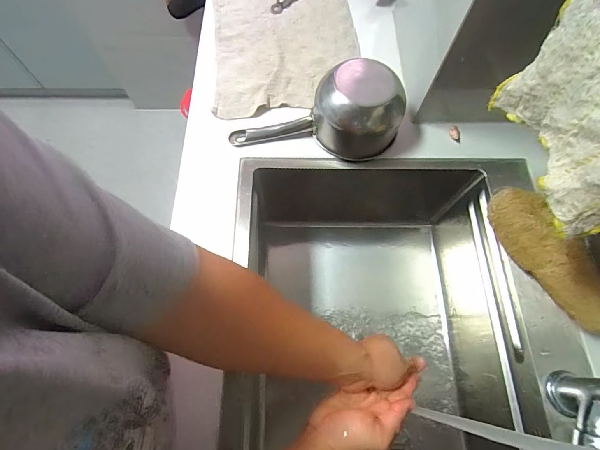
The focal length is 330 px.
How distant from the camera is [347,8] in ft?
2.18

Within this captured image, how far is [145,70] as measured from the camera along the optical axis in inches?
54.13

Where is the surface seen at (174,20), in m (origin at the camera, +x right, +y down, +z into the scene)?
(-0.441, -0.719, 1.157)

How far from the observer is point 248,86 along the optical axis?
566 millimetres

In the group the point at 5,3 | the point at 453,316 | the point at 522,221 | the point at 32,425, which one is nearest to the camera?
the point at 32,425

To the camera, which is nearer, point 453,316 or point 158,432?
point 158,432

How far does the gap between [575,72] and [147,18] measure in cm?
132.2

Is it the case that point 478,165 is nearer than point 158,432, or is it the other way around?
point 158,432

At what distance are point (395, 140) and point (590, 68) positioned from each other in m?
0.26

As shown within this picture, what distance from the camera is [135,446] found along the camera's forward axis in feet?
0.68

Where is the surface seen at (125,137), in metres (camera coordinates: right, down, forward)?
(-0.812, -0.410, 1.523)

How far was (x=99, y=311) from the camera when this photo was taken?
19.8 cm

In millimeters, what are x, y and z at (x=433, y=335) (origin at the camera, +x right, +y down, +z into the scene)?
(252, 207, 622)

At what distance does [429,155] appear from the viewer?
538mm

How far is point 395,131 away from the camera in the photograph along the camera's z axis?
0.50 m

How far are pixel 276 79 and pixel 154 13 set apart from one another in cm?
88.5

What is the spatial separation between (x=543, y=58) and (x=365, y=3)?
45.8 centimetres

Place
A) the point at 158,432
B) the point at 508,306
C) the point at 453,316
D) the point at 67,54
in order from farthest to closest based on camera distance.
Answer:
the point at 67,54
the point at 453,316
the point at 508,306
the point at 158,432

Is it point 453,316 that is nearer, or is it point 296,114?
point 296,114

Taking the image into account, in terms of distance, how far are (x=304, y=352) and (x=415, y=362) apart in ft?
0.56

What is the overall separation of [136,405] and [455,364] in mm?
564

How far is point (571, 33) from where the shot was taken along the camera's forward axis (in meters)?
0.29

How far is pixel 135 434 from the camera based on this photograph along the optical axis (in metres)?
0.21
